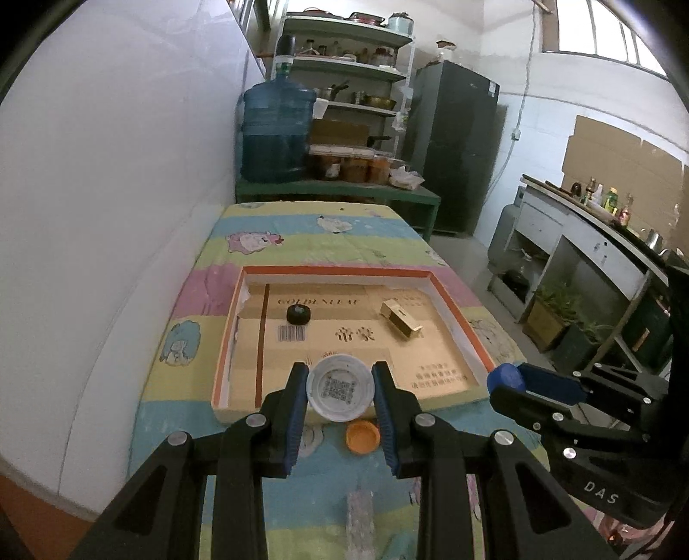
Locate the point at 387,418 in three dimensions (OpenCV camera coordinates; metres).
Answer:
(0.016, 0.040, 0.084)

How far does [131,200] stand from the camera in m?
0.202

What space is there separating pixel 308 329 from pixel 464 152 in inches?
84.69

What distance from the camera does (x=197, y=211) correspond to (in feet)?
1.449

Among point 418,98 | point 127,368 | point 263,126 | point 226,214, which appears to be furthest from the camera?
point 418,98

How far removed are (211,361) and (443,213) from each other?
7.287 ft

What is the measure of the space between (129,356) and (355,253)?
0.414 m

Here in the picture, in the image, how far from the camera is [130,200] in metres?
0.200

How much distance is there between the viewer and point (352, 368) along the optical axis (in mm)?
122

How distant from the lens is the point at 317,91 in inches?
58.29

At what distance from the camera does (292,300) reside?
0.366m

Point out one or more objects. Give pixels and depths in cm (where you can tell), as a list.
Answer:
- grey gas cylinder [504,233]
- grey counter [572,223]
- dark green refrigerator [452,146]: 168.5 cm
- big blue plastic water jug [276,129]

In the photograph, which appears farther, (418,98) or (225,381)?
(418,98)

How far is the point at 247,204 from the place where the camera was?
27.11 inches

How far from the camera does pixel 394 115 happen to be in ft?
5.375

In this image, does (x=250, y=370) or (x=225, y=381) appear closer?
(x=225, y=381)

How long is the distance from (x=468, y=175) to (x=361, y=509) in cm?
235.7

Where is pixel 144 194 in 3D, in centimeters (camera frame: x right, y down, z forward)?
(-23.1, -12.5, 22.8)
